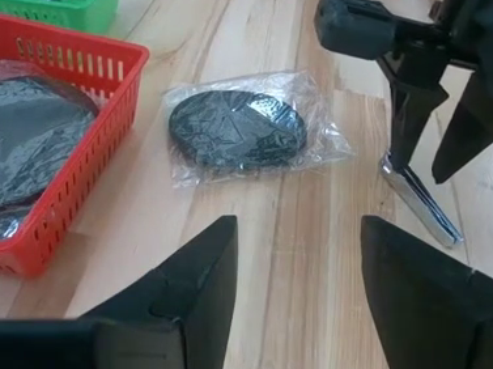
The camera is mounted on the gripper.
Q1. The dark grey round disc at x=236, y=130 — how long is it? Report lengths in m. Roughly is fine. Use a full sentence.
A1. The longest side of the dark grey round disc at x=236, y=130 is approximately 0.10 metres.

